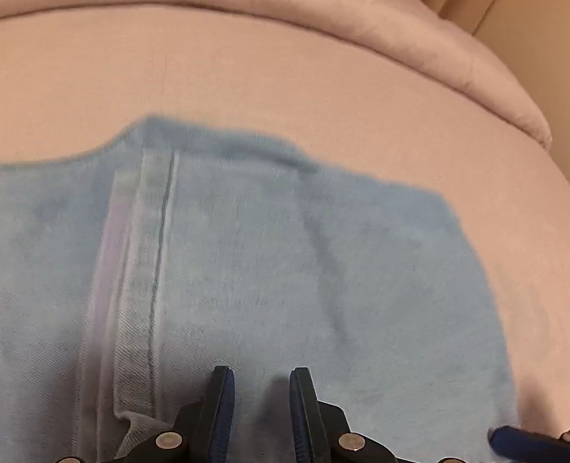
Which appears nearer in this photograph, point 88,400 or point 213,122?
point 88,400

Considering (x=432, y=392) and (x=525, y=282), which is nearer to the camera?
(x=432, y=392)

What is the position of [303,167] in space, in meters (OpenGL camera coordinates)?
(0.011, 0.037, -0.194)

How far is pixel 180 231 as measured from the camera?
141 mm

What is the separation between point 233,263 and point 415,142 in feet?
0.808

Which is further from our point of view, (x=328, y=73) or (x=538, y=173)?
(x=538, y=173)

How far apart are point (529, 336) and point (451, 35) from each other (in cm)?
58.9

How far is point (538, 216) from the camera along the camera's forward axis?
350 millimetres

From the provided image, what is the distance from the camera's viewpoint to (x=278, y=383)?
12.1 centimetres

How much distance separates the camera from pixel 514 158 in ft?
1.442

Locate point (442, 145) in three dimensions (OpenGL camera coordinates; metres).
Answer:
(0.171, 0.099, -0.336)

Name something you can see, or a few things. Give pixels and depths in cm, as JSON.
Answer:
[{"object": "pink bed", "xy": [215, 69], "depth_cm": 26.9}]

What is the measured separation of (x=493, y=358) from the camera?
0.174m

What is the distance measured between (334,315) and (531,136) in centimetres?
76.6

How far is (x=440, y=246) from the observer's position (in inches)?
8.17

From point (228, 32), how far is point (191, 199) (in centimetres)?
28.5

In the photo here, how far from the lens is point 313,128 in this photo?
0.253 metres

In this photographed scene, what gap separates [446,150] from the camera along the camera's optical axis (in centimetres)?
33.0
